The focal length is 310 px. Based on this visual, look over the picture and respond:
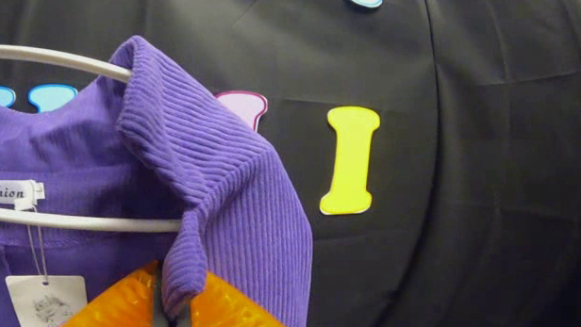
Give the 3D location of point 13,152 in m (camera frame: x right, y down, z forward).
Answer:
(-0.153, -0.002, 0.117)

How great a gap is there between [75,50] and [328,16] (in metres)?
0.665

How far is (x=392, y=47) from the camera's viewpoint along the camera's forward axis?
0.816 m

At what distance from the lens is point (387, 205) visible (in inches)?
32.41

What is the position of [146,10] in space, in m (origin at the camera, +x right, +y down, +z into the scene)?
(-0.314, -0.413, 0.566)

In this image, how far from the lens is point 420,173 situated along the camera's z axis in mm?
866

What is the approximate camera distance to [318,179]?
0.738 metres

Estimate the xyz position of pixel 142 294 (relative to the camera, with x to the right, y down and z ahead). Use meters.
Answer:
(-0.052, 0.062, 0.101)

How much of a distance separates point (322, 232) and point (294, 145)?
25.6cm

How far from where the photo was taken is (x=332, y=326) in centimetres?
79.3

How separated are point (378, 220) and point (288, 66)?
0.519 metres

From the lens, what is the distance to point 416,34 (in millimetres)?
859

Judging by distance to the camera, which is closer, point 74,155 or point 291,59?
point 74,155

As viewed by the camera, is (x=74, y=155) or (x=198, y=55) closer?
(x=74, y=155)

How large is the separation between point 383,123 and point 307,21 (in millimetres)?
363

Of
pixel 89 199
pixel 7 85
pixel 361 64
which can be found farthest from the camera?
pixel 361 64

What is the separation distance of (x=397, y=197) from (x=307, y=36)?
21.62 inches

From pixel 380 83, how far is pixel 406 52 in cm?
17.9

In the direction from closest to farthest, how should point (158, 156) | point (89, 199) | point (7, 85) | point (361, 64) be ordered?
1. point (158, 156)
2. point (89, 199)
3. point (7, 85)
4. point (361, 64)

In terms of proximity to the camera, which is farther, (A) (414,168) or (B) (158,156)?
(A) (414,168)

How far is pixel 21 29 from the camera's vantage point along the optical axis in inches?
17.43

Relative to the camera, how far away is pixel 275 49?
26.91 inches

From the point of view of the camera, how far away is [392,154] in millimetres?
820
